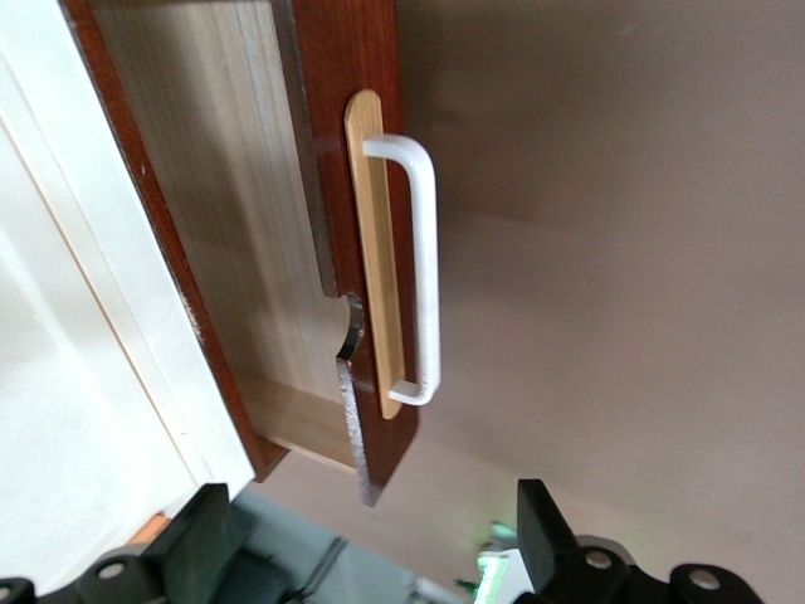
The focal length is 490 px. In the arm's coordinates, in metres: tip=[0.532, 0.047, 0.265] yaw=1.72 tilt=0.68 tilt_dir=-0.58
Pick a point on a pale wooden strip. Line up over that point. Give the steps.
Pale wooden strip: pixel (374, 252)
Going straight down, the gripper lands at: (564, 177)
Error right in the image ~ -0.064 m
Error up in the image ~ 0.007 m (as if seen from straight overhead; perspective puts the point's pixel below the landing spot)
Image right, in the arm's axes = (cos(yaw), sin(yaw)) = (cos(1.72), sin(1.72)) = (-0.149, 0.989)
Image up, in the arm's axes = (-sin(yaw), cos(yaw)) = (-0.989, -0.149)
Move = error right * image right + error up * image up = -0.064 * (-0.149, 0.989) + 0.007 * (-0.989, -0.149) = (0.003, -0.064) m
Target = tip + move = (0.532, 0.047) + (0.003, -0.064) = (0.535, -0.017) m
Distance to move = sqrt(0.003**2 + (-0.064)**2) = 0.064 m
Lined up before the move (within 0.02 m)? 0.064 >= 0.02, so no
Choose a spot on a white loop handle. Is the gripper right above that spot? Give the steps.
White loop handle: pixel (425, 271)
Going straight down, the gripper lands at: (564, 177)
Error right in the image ~ -0.039 m
Error up in the image ~ -0.005 m
Image right, in the arm's axes = (cos(yaw), sin(yaw)) = (cos(1.72), sin(1.72)) = (-0.149, 0.989)
Image up, in the arm's axes = (-sin(yaw), cos(yaw)) = (-0.989, -0.149)
Move = error right * image right + error up * image up = -0.039 * (-0.149, 0.989) + (-0.005) * (-0.989, -0.149) = (0.011, -0.038) m
Target = tip + move = (0.532, 0.047) + (0.011, -0.038) = (0.543, 0.009) m
Distance to move = sqrt(0.011**2 + (-0.038)**2) = 0.040 m
Lined up (within 0.02 m)? 0.040 >= 0.02, so no
